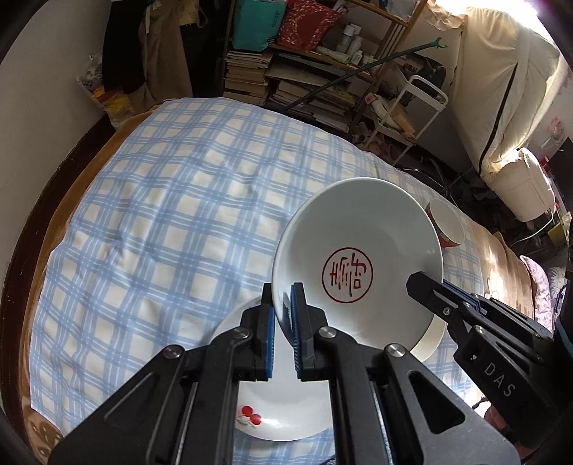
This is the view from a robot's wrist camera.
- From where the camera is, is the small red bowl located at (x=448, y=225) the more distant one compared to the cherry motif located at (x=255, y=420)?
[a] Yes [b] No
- [a] Yes
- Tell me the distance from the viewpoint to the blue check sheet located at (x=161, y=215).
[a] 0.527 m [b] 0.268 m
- [b] 0.268 m
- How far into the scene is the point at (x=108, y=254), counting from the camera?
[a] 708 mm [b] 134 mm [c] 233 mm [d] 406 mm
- [c] 233 mm
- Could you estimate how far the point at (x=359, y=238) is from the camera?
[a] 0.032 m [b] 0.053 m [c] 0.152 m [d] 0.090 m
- [c] 0.152 m
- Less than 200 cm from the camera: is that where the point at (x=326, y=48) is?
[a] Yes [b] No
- [a] Yes
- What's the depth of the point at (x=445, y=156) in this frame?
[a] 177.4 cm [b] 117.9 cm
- [b] 117.9 cm
